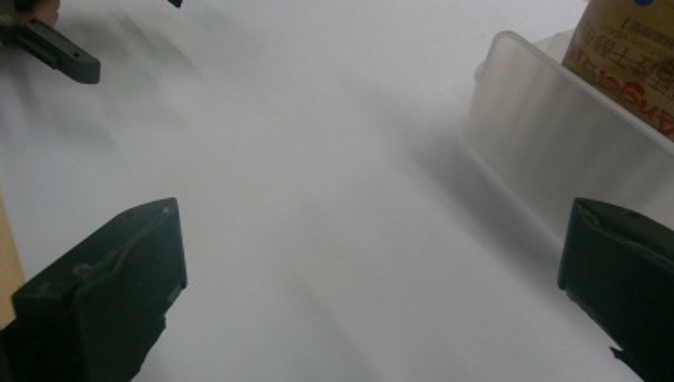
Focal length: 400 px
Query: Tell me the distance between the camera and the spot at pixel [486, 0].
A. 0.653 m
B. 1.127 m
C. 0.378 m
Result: C.
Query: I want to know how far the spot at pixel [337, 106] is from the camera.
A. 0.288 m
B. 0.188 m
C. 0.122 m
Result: A.
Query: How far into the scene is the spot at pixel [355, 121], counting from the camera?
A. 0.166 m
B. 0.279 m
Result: B.
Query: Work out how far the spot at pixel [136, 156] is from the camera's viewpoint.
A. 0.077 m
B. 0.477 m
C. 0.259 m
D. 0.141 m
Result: C.
